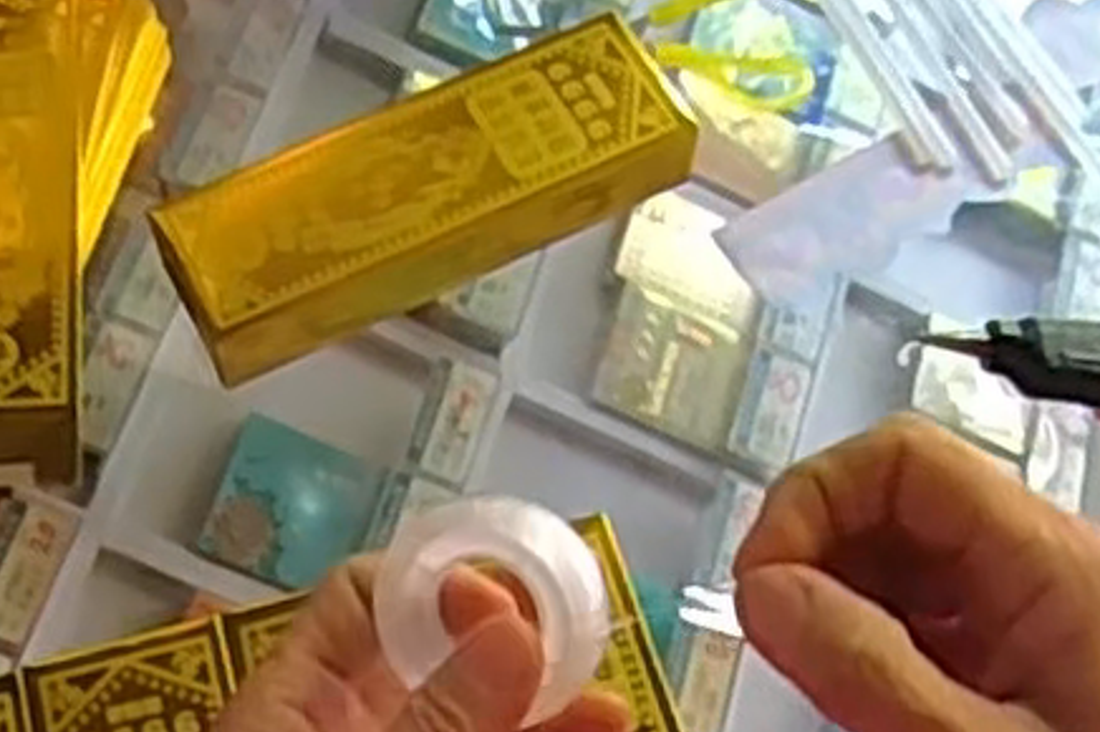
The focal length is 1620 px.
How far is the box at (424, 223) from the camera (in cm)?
61.1
